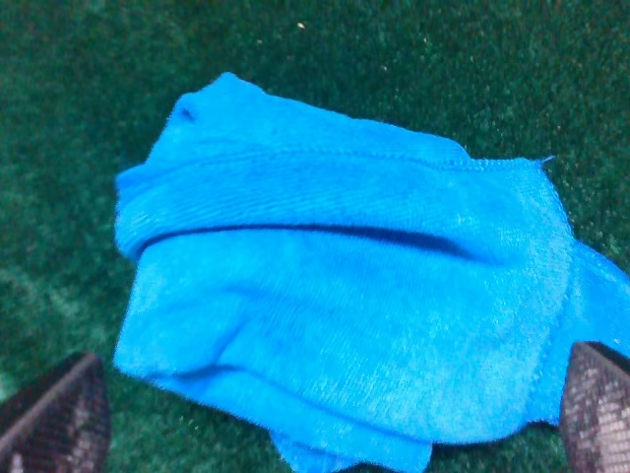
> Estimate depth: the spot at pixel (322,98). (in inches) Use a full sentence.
The estimated depth of the spot at pixel (322,98) from the camera is 8.6in.
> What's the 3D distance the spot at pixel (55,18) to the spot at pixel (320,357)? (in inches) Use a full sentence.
The real-world distance between the spot at pixel (55,18) and the spot at pixel (320,357) is approximately 6.0in.
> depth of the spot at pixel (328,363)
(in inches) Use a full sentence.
The camera is separated from the spot at pixel (328,363) by 6.8in.
